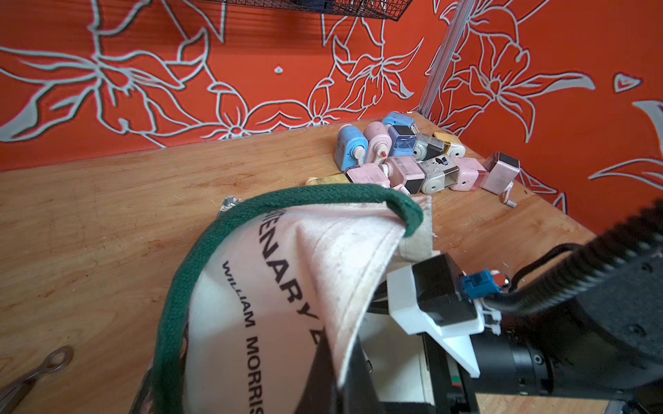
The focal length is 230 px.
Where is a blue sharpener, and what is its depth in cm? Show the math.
Position in the image: (353, 143)
Opposite edges: (336, 146), (366, 151)
Size in the image = √((366 − 336)² + (151 − 146)²) = 30 px
Physical size ≈ 7.1 cm
Distance = focal length × physical size / size in the image = 230 × 7.1 / 30 = 54.4 cm
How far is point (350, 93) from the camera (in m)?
0.70
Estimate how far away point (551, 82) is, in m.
0.59
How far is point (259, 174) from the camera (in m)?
0.49
